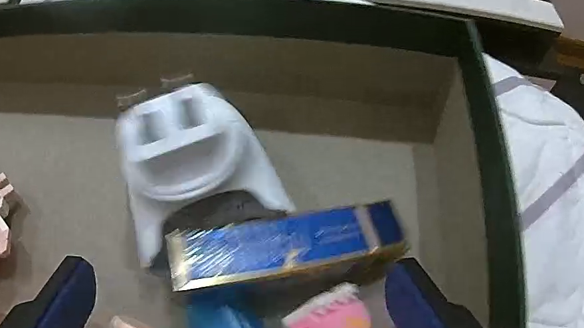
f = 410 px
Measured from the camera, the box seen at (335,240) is 13 cm away.
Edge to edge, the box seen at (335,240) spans 2 cm.
